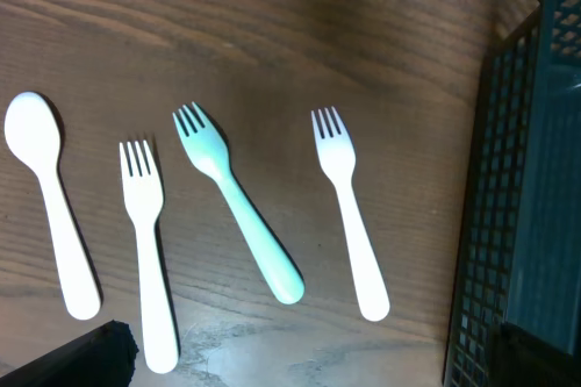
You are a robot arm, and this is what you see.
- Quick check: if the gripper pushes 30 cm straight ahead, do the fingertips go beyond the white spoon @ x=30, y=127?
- Yep.
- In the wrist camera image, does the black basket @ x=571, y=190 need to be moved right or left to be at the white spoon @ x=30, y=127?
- Left.
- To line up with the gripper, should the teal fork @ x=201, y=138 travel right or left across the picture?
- Right.
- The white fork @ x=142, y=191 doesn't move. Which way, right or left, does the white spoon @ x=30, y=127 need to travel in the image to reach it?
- Right.
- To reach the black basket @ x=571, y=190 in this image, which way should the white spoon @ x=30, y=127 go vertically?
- Down.
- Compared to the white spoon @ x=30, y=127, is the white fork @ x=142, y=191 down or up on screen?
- Down.
